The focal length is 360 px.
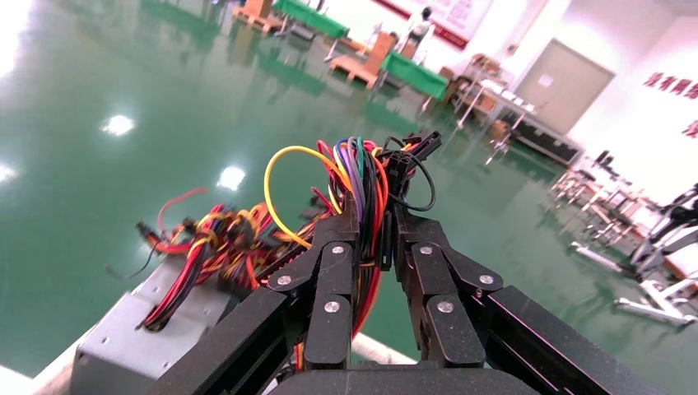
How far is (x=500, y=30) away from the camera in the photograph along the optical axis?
24.611 feet

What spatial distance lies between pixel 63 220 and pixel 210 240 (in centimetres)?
151.8

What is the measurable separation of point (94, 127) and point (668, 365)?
4.285 m

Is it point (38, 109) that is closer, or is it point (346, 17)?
point (38, 109)

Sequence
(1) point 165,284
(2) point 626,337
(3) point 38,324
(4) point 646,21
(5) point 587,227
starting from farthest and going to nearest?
(4) point 646,21 > (5) point 587,227 > (2) point 626,337 > (3) point 38,324 > (1) point 165,284

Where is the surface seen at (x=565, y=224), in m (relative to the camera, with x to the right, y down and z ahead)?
(2.698, 0.287, 4.507)

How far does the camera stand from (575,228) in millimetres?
4548

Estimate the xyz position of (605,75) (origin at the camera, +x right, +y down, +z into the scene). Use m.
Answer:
(5.501, -2.737, 7.702)

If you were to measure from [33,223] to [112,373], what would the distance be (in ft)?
5.025

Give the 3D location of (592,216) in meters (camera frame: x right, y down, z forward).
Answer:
(3.517, 0.224, 5.204)

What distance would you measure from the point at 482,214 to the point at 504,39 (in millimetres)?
5638

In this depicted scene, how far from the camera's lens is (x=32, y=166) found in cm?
160.2

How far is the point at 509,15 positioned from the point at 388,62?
319.4cm

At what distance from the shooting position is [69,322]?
47.27 inches

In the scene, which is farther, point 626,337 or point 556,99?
point 556,99

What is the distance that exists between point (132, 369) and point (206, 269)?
4.13 inches

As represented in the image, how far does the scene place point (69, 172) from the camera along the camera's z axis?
5.494 ft

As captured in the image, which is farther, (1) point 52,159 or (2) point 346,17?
(2) point 346,17

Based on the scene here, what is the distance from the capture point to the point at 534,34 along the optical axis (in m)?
7.415

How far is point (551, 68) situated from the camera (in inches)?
306.07

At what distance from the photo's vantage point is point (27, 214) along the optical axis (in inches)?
55.72

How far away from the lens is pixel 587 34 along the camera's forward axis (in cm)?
749.2

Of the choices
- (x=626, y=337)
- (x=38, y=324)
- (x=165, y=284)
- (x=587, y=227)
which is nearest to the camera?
(x=165, y=284)
